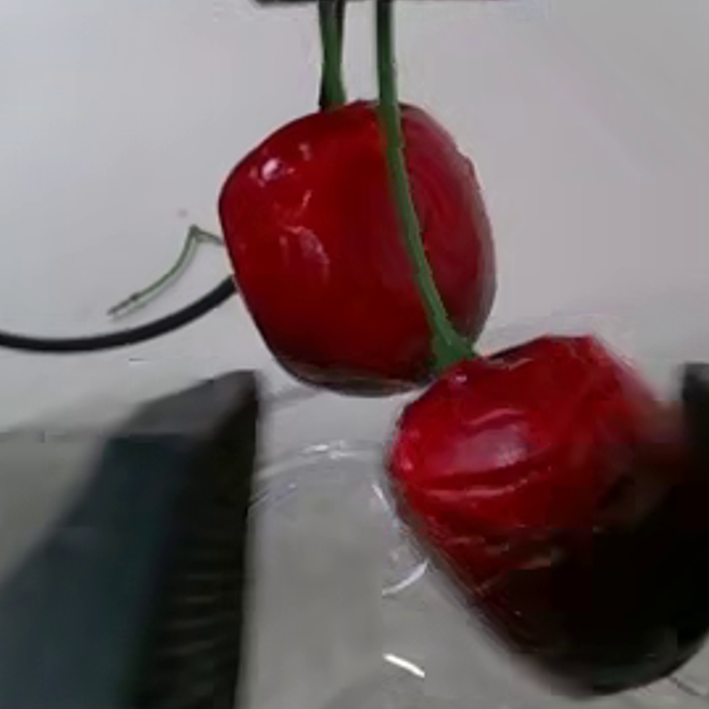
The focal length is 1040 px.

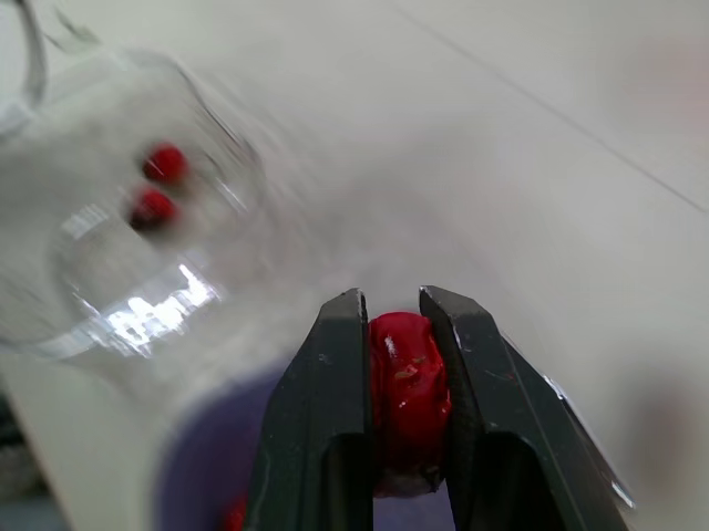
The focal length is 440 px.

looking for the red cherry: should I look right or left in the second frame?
left

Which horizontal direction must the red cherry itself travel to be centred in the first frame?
left

